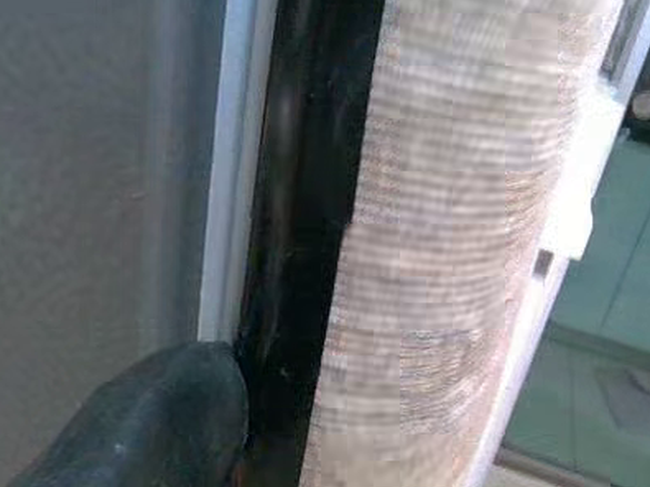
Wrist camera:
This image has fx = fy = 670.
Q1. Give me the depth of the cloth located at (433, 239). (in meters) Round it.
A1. 0.08 m

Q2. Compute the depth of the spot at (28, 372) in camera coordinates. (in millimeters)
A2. 108 mm

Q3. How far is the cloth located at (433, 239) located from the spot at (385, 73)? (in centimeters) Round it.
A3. 2 cm

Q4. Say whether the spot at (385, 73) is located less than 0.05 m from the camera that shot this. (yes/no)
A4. no

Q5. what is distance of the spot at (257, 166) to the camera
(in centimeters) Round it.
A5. 8 cm

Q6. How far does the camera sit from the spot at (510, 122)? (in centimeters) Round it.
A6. 8 cm

